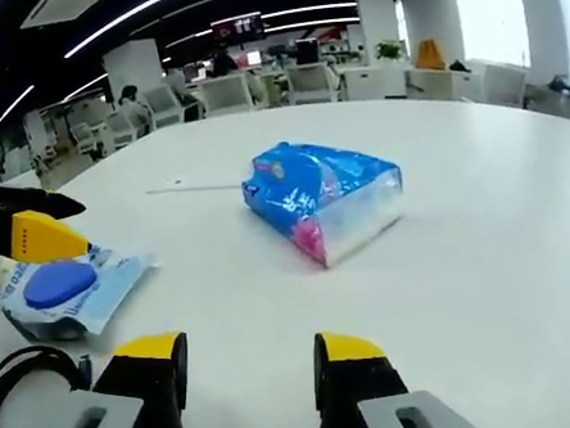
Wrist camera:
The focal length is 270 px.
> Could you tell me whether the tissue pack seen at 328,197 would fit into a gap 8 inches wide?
yes
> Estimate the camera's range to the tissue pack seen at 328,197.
19.1 centimeters
